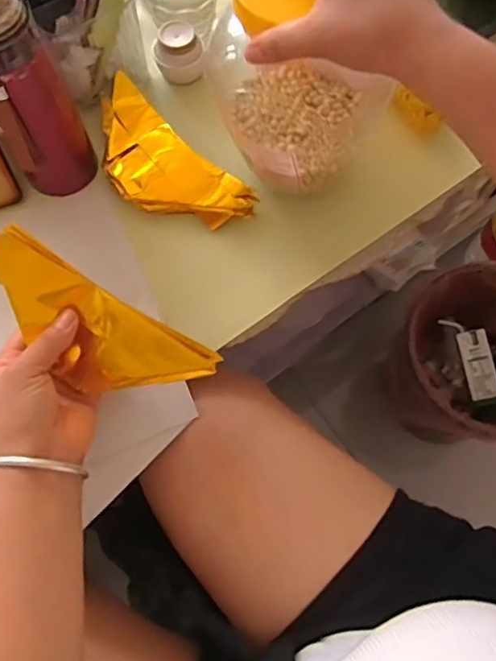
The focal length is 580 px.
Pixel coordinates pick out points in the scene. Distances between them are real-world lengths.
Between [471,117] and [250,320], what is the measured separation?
28.2 cm

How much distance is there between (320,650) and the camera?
452 mm

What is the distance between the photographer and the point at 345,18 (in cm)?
32.1

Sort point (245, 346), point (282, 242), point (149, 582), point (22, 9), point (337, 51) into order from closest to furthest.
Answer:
point (337, 51), point (22, 9), point (282, 242), point (149, 582), point (245, 346)

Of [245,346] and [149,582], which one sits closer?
[149,582]

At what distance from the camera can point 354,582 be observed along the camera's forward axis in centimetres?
49.1

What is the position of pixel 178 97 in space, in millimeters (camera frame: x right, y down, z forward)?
(-74, -252, 600)

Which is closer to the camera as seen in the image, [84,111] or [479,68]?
[479,68]

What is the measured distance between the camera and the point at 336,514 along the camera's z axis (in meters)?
0.49

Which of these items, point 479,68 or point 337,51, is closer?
point 479,68

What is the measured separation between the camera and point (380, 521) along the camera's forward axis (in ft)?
1.66

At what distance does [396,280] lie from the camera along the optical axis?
84.7cm

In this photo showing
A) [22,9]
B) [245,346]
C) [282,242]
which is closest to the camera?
[22,9]

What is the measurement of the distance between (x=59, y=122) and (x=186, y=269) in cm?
16.6

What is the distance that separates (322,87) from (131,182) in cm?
19.8

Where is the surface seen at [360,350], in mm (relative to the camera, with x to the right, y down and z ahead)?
(217, 30, 1104)

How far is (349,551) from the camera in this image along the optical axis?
1.581ft

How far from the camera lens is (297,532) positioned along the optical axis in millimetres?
481

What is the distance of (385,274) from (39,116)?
0.54m

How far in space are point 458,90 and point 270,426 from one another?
30.2 cm

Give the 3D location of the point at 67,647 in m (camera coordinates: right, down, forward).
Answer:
(-0.105, 0.182, 0.369)

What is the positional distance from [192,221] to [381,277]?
16.28 inches

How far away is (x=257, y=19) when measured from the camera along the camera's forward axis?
37.0 centimetres
